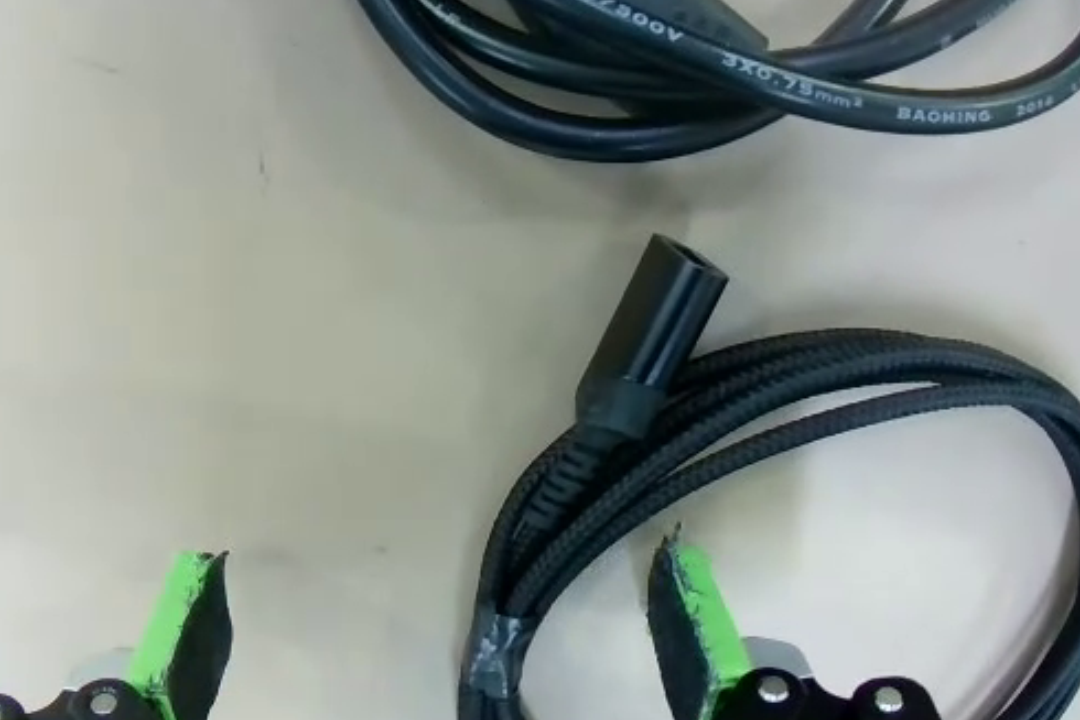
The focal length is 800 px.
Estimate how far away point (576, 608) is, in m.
0.157
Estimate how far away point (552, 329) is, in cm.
13.8
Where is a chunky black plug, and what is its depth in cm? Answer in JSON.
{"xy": [675, 287], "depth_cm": 12.1}
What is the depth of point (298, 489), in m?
0.151
